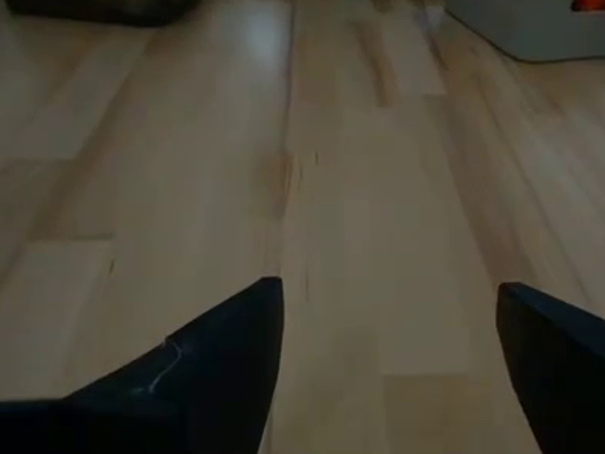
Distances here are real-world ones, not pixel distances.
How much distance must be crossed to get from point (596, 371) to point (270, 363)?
56 mm

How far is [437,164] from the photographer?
34.1cm

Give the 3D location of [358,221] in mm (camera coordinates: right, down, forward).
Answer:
(34, -3, 296)

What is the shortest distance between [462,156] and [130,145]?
233mm

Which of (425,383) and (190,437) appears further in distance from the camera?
(425,383)

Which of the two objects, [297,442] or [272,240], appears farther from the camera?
[272,240]

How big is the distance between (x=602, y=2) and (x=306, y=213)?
0.382 m

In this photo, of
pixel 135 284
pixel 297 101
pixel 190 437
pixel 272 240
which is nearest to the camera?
pixel 190 437

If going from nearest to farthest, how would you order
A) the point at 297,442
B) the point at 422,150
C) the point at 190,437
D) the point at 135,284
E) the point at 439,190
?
1. the point at 190,437
2. the point at 297,442
3. the point at 135,284
4. the point at 439,190
5. the point at 422,150

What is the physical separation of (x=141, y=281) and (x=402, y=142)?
20.4 cm

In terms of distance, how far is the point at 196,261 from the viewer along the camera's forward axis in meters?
0.273

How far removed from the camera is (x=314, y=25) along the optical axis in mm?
535

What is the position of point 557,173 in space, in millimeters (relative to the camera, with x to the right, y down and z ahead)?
(179, -37, 334)

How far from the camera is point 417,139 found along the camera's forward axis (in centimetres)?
36.5

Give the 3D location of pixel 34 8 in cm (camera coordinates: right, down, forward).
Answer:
(-27.4, -22.5, 53.1)

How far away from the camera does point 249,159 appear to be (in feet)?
1.129

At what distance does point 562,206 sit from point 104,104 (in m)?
0.342

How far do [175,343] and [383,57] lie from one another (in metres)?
0.449

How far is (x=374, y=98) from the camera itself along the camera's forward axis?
41.2 centimetres

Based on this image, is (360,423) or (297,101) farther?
(297,101)

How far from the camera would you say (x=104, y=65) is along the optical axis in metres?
0.451

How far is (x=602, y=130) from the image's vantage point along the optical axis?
1.246ft

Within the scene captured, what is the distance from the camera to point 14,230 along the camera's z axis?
291 mm
